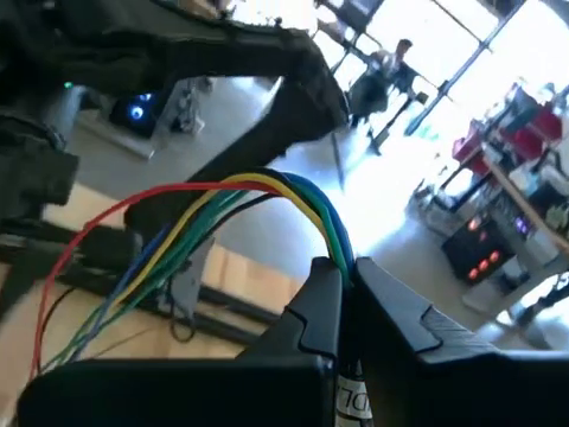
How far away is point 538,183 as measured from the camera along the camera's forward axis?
2590 millimetres

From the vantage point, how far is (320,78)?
408mm

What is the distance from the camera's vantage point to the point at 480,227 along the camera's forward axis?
2.962 m

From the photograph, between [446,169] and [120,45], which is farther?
[446,169]

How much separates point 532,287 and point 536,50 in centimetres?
211.4

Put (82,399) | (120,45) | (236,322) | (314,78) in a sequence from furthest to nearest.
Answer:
1. (236,322)
2. (314,78)
3. (120,45)
4. (82,399)

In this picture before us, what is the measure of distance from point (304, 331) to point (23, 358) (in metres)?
0.488

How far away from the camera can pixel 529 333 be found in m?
2.958

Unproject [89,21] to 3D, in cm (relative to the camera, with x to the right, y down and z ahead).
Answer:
(-11.9, -11.7, 24.6)

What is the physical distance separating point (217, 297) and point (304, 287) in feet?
1.826

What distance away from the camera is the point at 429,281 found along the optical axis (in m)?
2.767

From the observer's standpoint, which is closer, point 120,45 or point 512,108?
point 120,45

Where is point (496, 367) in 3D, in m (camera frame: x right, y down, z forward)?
(0.021, 0.015, 0.036)

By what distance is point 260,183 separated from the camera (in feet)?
0.396

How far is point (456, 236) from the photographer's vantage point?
3.086m

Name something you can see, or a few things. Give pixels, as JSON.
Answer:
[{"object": "cables", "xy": [215, 220]}]

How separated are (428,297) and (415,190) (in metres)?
1.415

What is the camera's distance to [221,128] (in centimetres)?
270.0
